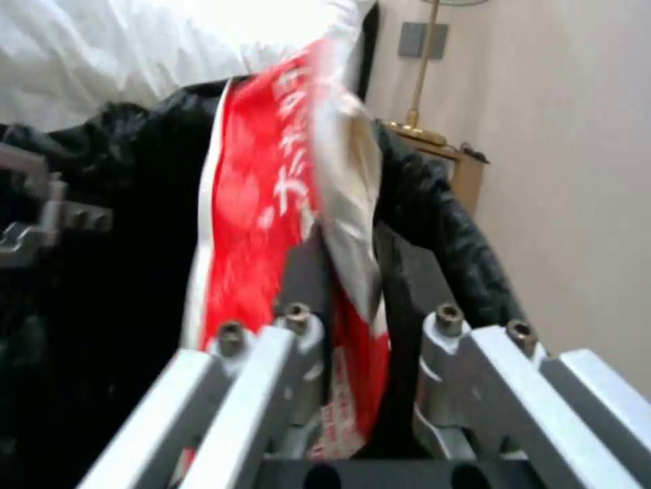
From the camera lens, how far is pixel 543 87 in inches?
40.20

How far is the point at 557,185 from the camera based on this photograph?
1009mm

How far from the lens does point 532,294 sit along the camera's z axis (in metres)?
1.054

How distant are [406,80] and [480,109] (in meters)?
0.291

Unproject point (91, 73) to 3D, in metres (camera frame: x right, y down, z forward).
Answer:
(-0.372, -0.205, 0.518)

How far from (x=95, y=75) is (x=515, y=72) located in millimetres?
1142

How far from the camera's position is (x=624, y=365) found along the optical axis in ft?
3.042

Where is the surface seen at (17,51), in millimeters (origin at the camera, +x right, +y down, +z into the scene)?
(-416, -197, 444)

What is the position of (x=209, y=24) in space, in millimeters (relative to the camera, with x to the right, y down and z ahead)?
(-248, -351, 694)

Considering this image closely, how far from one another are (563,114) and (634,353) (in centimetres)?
54.6

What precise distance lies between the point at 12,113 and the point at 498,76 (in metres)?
1.229

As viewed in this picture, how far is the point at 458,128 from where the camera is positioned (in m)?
1.178

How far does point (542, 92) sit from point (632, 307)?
1.732ft

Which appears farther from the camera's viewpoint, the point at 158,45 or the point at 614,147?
the point at 614,147

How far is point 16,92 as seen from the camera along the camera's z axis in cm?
45.7

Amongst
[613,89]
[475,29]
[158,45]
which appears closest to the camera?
[158,45]

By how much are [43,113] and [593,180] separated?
128.4 cm

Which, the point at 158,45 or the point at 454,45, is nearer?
the point at 158,45

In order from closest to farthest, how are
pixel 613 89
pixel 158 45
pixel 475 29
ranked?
pixel 158 45
pixel 613 89
pixel 475 29

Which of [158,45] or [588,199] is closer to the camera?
[158,45]

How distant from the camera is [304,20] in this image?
44.57 inches

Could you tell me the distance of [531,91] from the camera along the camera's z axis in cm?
104.0

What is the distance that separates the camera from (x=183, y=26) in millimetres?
645
